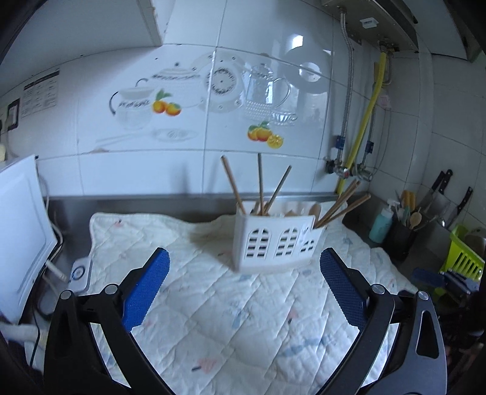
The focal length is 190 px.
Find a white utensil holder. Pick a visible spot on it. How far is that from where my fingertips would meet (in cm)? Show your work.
Where the fingertips would meet: at (244, 245), depth: about 13.1 cm
White utensil holder: at (267, 244), depth: about 35.1 cm
Ahead = object depth - fingertip depth = 35.1 - 13.1 = 22.0 cm
Right of the fingertips: about 4.3 cm
Down from the fingertips: about 5.8 cm
Straight-line distance = sqrt(ahead^2 + right^2 + down^2) = sqrt(22.0^2 + 4.3^2 + 5.8^2) = 23.2 cm
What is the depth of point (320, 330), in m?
0.247
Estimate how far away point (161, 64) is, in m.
0.298
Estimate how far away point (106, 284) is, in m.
0.262
